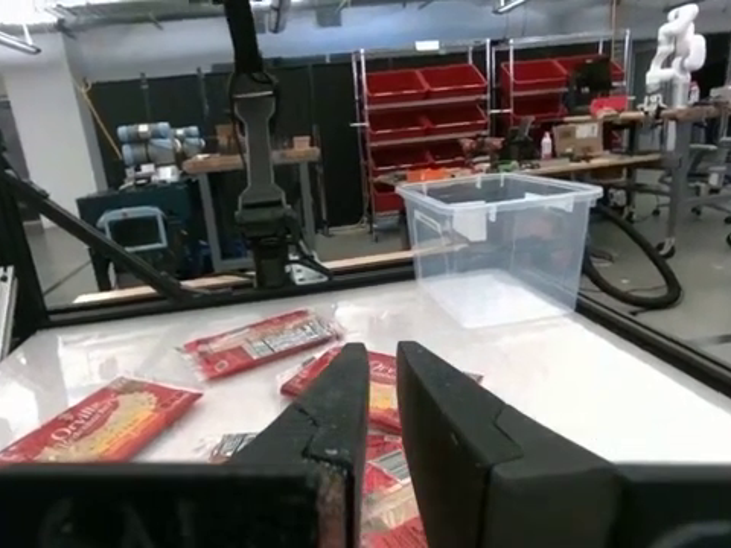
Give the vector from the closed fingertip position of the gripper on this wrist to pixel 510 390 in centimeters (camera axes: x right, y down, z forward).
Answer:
(12.7, 8.6, 34.2)

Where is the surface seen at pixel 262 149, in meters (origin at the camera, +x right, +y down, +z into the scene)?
(-0.163, -0.195, 0.763)

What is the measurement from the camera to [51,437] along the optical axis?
1.294 ft

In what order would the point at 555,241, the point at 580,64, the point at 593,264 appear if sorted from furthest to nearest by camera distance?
the point at 580,64
the point at 593,264
the point at 555,241

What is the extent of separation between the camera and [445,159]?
3960 mm

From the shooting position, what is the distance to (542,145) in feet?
11.812

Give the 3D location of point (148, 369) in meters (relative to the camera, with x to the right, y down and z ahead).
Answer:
(-0.246, 0.108, 0.539)

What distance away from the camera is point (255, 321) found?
0.656 m

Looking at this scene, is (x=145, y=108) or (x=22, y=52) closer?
(x=145, y=108)

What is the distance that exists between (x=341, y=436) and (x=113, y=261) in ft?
2.321

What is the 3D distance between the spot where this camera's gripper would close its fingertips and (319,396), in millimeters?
34

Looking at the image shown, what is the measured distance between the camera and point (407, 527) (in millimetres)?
265

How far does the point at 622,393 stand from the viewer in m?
0.435

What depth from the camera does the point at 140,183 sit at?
8.516 feet

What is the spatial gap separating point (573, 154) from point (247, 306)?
337.8cm

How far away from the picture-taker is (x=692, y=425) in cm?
38.5

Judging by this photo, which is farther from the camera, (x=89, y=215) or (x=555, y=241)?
(x=89, y=215)

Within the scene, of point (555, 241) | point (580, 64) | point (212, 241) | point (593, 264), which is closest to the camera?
point (555, 241)

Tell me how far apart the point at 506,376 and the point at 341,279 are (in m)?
0.344

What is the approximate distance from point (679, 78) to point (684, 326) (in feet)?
5.227

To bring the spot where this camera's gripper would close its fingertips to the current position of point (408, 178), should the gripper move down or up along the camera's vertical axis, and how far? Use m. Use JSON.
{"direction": "up", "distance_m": 0.653}

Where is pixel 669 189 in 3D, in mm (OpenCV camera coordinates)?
(2097, -587, 3549)

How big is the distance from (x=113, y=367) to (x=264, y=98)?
49.6 cm

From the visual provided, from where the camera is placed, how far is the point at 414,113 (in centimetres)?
405.0

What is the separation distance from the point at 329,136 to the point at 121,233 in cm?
212.4

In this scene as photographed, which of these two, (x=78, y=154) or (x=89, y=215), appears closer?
(x=89, y=215)

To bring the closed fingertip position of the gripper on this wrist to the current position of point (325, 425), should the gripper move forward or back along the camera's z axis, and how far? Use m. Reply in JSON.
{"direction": "back", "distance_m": 0.043}
